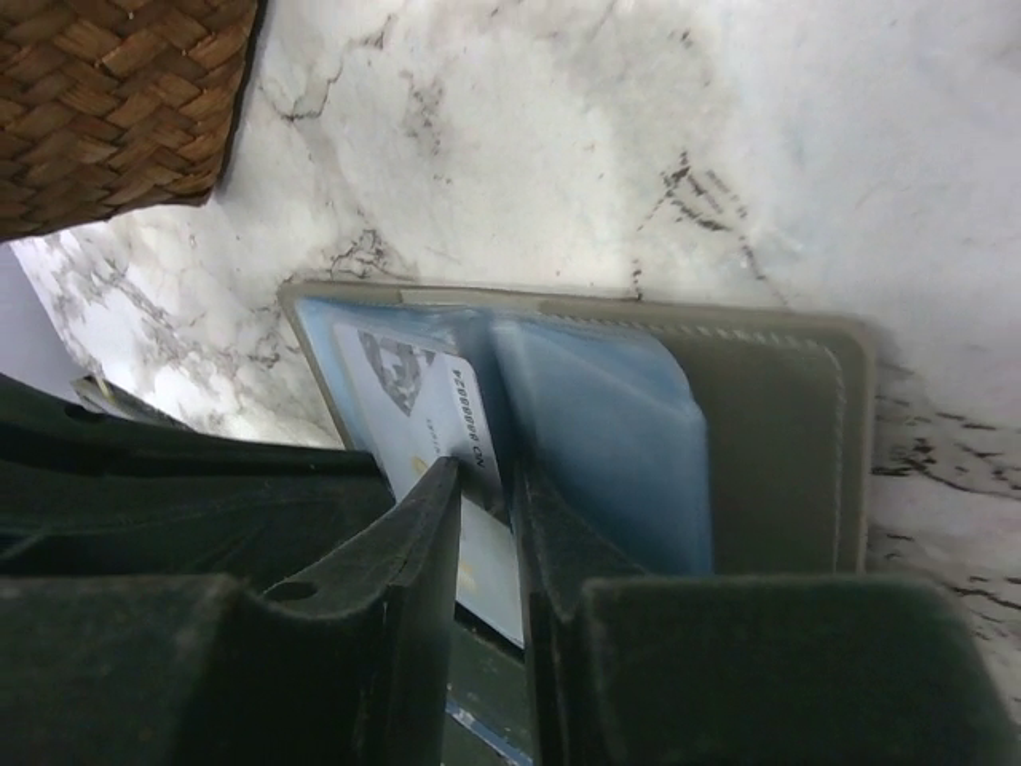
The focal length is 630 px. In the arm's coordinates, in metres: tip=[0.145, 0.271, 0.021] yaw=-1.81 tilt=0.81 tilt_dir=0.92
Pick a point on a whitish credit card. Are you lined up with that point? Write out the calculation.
Whitish credit card: pixel (417, 390)
Going straight down, the gripper lands at: (517, 449)
Error right in the picture: about -0.018 m
Error up in the picture: about 0.017 m
Picture right, in the arm's axes = (cos(yaw), sin(yaw)) = (cos(-1.81), sin(-1.81)) = (-0.237, -0.972)
Picture up, in the arm's axes = (-sin(yaw), cos(yaw)) = (0.972, -0.237)
Move = error right * picture right + error up * picture up = -0.018 * (-0.237, -0.972) + 0.017 * (0.972, -0.237) = (0.021, 0.013) m
Goal = tip + move = (0.145, 0.271) + (0.021, 0.013) = (0.166, 0.284) m
Distance to move = sqrt(0.021^2 + 0.013^2) = 0.025 m
Lined up (within 0.02 m)? 0.025 >= 0.02, so no
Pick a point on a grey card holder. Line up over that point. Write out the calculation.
Grey card holder: pixel (782, 382)
Going straight down, the gripper lands at: (517, 449)
Error right in the picture: about 0.058 m
Error up in the picture: about 0.047 m
Picture right, in the arm's axes = (cos(yaw), sin(yaw)) = (cos(-1.81), sin(-1.81)) = (-0.237, -0.972)
Picture up, in the arm's axes = (-sin(yaw), cos(yaw)) = (0.972, -0.237)
Move = error right * picture right + error up * picture up = 0.058 * (-0.237, -0.972) + 0.047 * (0.972, -0.237) = (0.032, -0.068) m
Goal = tip + move = (0.145, 0.271) + (0.032, -0.068) = (0.177, 0.203) m
Distance to move = sqrt(0.032^2 + (-0.068)^2) = 0.075 m
Lined up before the move (within 0.02 m)? 0.075 >= 0.02, so no
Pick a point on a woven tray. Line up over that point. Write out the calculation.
Woven tray: pixel (118, 88)
Going straight down, the gripper lands at: (517, 449)
Error right in the picture: about -0.084 m
Error up in the picture: about 0.079 m
Picture right, in the arm's axes = (cos(yaw), sin(yaw)) = (cos(-1.81), sin(-1.81)) = (-0.237, -0.972)
Picture up, in the arm's axes = (-sin(yaw), cos(yaw)) = (0.972, -0.237)
Move = error right * picture right + error up * picture up = -0.084 * (-0.237, -0.972) + 0.079 * (0.972, -0.237) = (0.097, 0.063) m
Goal = tip + move = (0.145, 0.271) + (0.097, 0.063) = (0.242, 0.334) m
Distance to move = sqrt(0.097^2 + 0.063^2) = 0.116 m
Lined up before the move (within 0.02 m)? 0.116 >= 0.02, so no
